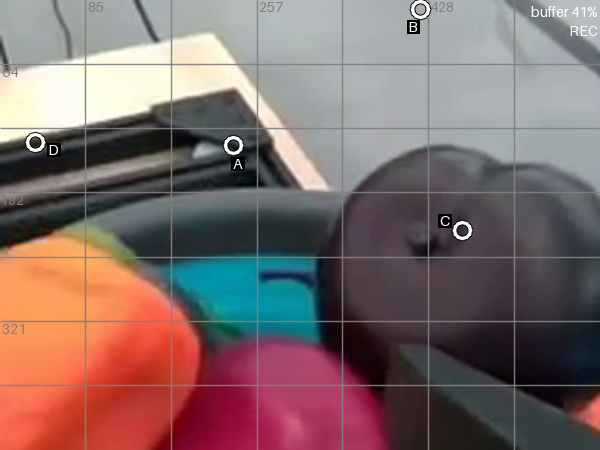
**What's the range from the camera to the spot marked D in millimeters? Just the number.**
568

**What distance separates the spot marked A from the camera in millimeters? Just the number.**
579

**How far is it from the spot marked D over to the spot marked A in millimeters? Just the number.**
126

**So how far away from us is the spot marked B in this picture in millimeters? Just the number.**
2551

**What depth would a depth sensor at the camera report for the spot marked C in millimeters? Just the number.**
171

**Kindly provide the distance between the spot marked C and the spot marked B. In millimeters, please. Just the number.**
2463

